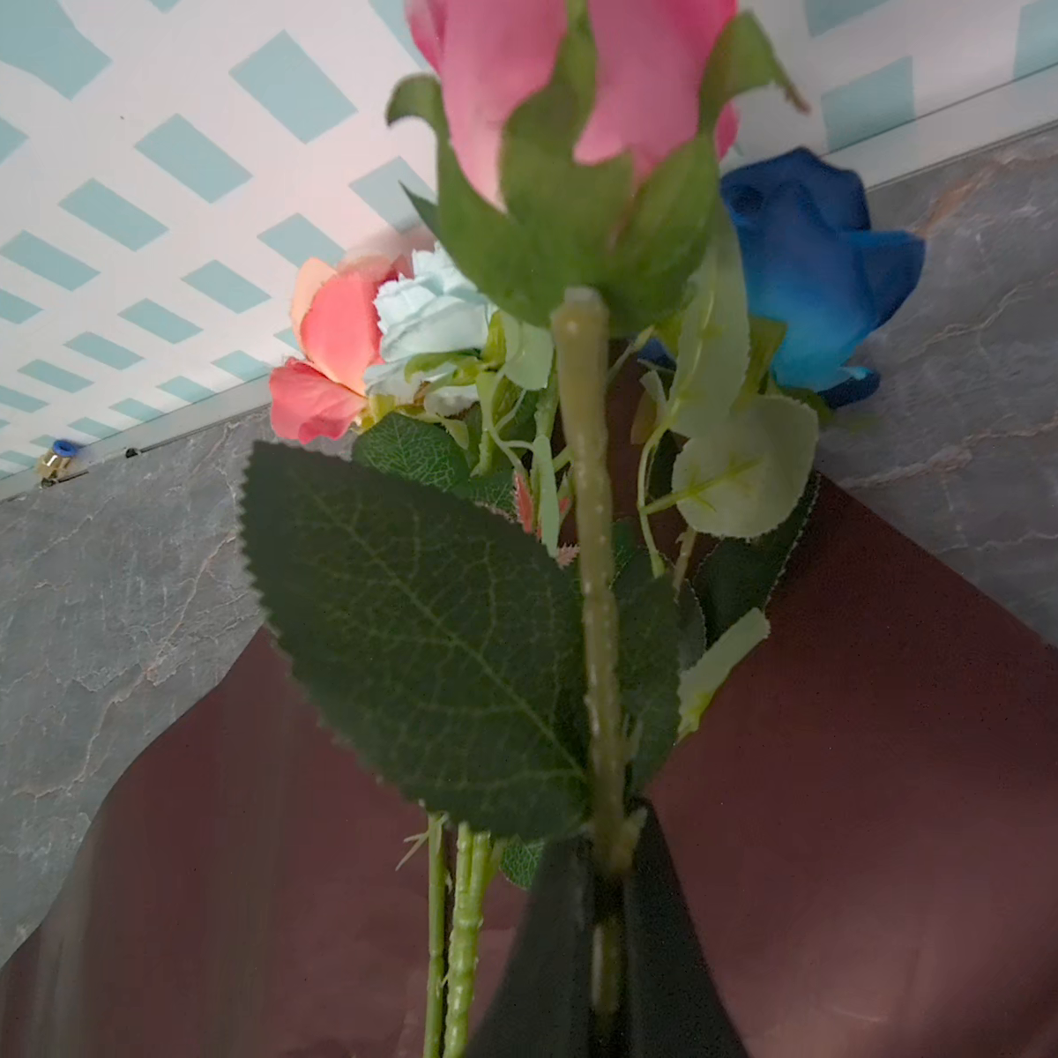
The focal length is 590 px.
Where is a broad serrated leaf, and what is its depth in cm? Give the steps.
Location: (738, 475)
Endpoints: (682, 515), (817, 428)
Size in pixels = √((817 - 682)² + (515 - 428)²) = 161 px
Physical size ≈ 3.8 cm
Depth = focal length · physical size / size in pixels = 590 · 3.8 / 161 = 13.9 cm
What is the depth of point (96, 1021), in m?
0.26
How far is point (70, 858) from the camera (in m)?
0.31
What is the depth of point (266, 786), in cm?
25.1
